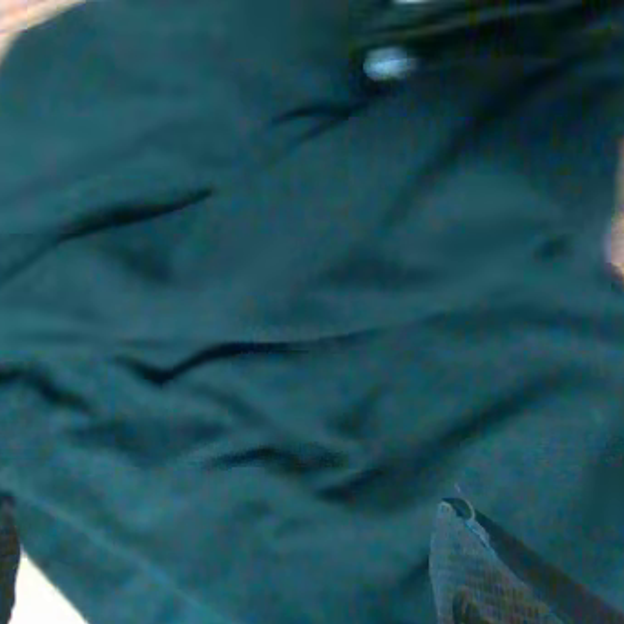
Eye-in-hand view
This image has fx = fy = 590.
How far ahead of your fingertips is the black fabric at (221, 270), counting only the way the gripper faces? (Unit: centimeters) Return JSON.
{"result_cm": 21.3}
